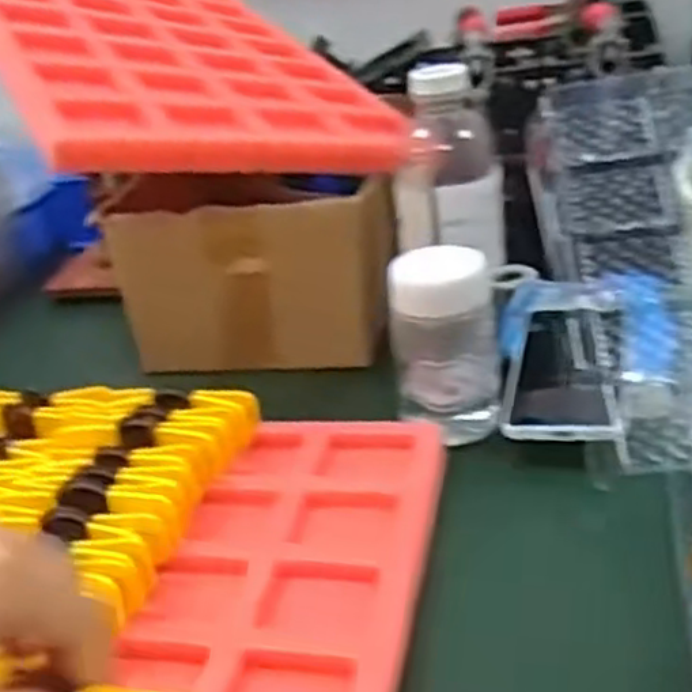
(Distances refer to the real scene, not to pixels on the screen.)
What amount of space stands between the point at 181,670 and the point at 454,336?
0.293 m

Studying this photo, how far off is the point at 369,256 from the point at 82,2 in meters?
0.396

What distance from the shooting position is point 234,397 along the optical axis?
650 millimetres

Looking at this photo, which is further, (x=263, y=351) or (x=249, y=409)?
(x=263, y=351)

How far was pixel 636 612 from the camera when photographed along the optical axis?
529 mm

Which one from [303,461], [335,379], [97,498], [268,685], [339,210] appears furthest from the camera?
[335,379]

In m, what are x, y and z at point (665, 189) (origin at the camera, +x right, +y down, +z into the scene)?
(0.217, -0.106, 0.651)

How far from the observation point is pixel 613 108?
70.4 centimetres

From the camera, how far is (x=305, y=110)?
2.620 feet

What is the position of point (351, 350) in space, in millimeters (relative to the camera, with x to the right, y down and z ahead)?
(4, 4, 787)

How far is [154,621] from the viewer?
49.4 centimetres

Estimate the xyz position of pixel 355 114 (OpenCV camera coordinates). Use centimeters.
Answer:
(0.8, -20.0, 82.0)

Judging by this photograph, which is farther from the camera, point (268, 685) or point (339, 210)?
point (339, 210)

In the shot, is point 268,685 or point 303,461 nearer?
point 268,685

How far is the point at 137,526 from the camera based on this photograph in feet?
1.746

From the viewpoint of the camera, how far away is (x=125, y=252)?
2.580 feet

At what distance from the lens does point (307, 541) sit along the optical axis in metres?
0.553

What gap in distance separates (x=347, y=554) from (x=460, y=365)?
0.559 ft

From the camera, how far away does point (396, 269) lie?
0.642 metres

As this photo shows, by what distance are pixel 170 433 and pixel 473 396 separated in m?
0.211

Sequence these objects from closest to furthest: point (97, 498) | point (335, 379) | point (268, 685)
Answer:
point (268, 685)
point (97, 498)
point (335, 379)

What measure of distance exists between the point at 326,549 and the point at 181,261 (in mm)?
333
